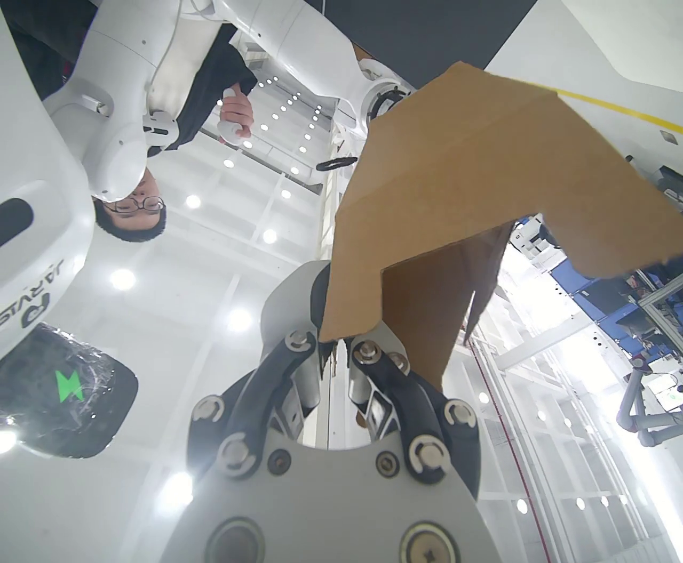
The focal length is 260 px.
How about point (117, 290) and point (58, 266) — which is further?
point (117, 290)

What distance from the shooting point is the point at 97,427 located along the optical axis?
34.3 centimetres

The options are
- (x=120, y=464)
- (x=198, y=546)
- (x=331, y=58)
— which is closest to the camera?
(x=198, y=546)

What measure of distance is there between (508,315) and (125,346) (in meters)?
9.11

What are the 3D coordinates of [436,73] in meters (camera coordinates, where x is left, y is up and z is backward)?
(-0.366, 0.751, -0.863)

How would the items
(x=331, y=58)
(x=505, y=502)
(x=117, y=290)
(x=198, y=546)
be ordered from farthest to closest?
1. (x=505, y=502)
2. (x=117, y=290)
3. (x=331, y=58)
4. (x=198, y=546)

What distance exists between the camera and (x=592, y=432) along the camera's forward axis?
212.36 inches

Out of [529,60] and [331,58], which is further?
[529,60]

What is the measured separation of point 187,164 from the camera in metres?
6.67

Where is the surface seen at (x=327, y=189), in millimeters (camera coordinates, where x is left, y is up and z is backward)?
(197, 3412, -9090)

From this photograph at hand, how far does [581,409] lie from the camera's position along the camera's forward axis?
18.416 feet

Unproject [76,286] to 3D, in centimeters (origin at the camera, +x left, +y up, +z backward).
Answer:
(462.4, -2.9, -432.6)

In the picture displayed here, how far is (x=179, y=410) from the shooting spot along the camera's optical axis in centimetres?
434.4

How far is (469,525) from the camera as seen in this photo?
0.05m

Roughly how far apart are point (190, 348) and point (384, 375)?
18.761ft

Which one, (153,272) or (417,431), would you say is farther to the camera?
(153,272)

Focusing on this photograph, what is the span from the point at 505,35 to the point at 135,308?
6002 millimetres

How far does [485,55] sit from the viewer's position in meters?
0.81

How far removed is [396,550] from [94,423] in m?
0.48

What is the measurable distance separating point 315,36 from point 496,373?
8.03m

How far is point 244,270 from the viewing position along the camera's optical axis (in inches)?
248.95

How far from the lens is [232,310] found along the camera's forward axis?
18.772ft

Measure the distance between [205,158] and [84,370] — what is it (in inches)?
331.21
